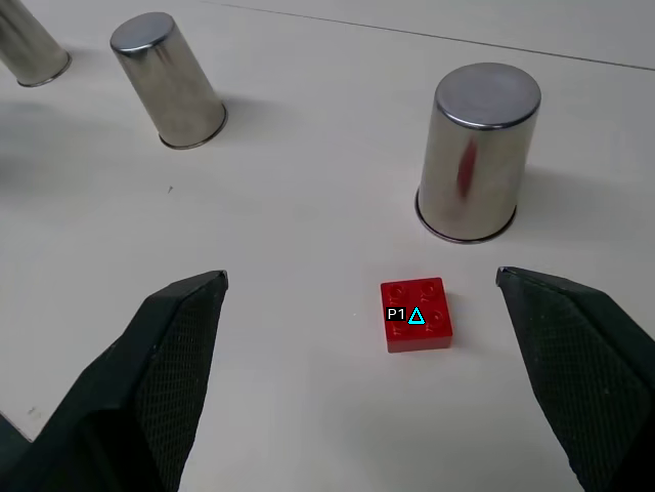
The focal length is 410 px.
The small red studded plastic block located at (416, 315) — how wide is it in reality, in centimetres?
3.0 centimeters
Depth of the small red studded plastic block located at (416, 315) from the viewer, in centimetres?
19.0 centimeters
